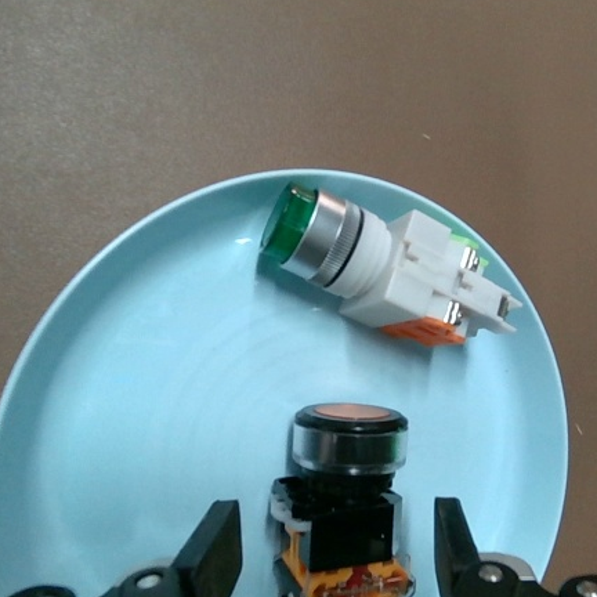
Across and up/down, how far is the light-blue plate located at (134, 401) from where the TCP is pointing?
Options: 59 millimeters to the right, 40 millimeters up | 59 millimeters to the left, 40 millimeters up | 59 millimeters to the left, 40 millimeters down | 59 millimeters to the right, 40 millimeters down

59 millimeters to the left, 40 millimeters up

Determine the left-right offset of the orange switch located at (347, 503) from the fingertips.

3 millimeters to the right

How far do you have to raise or lower the gripper, in its own frame, to point straight at the orange switch located at (347, 503)?

11 millimeters up

